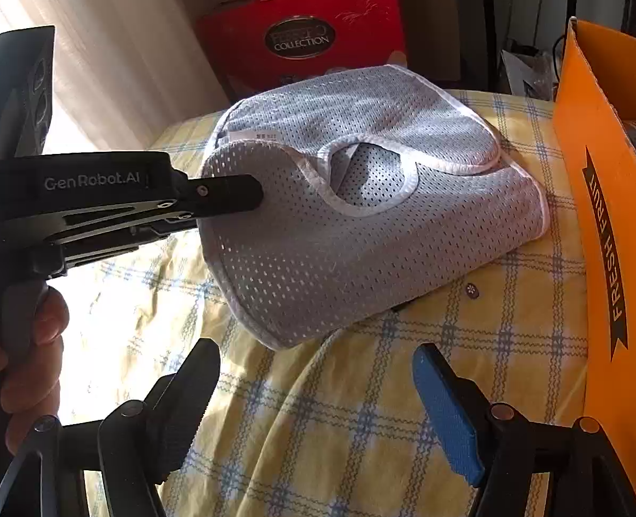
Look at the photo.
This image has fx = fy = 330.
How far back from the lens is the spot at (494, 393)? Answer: 0.124 meters.
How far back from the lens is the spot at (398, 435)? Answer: 0.127 meters.
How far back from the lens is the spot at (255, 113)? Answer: 0.228 meters.
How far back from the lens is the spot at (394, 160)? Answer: 0.184 meters.
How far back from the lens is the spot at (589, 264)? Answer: 0.130 meters.
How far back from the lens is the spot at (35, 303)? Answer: 0.086 meters.
